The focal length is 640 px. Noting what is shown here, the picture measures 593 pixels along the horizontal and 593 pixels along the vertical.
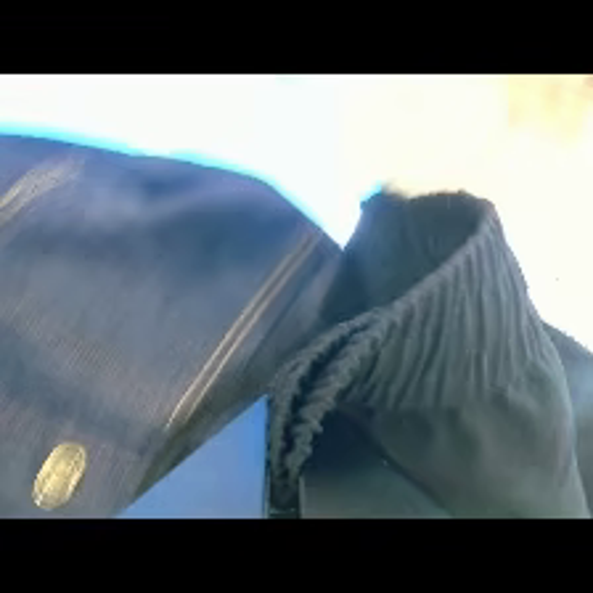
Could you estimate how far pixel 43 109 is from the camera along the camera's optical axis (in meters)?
0.33

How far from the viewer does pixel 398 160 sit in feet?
1.23

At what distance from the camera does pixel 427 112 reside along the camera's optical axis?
38.2cm

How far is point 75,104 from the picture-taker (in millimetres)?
337

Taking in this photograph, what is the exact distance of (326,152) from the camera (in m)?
0.37

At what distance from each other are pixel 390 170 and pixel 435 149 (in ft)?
0.11

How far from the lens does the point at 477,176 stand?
38.4 centimetres

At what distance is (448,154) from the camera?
0.38 meters

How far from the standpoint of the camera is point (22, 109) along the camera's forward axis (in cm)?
33.0

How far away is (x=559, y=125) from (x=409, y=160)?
10.5 cm

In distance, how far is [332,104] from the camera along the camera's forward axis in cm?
37.0

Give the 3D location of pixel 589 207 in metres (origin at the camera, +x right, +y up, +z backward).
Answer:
(0.197, 0.063, -0.401)

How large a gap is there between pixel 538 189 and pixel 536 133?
1.38 inches

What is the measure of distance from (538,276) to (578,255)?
3.3 cm

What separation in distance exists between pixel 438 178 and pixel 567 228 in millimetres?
91

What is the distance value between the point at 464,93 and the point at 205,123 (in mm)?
160

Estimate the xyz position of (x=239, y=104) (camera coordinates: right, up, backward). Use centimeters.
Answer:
(-2.1, 11.4, -35.8)

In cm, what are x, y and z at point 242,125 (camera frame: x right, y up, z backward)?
(-1.9, 10.2, -35.7)
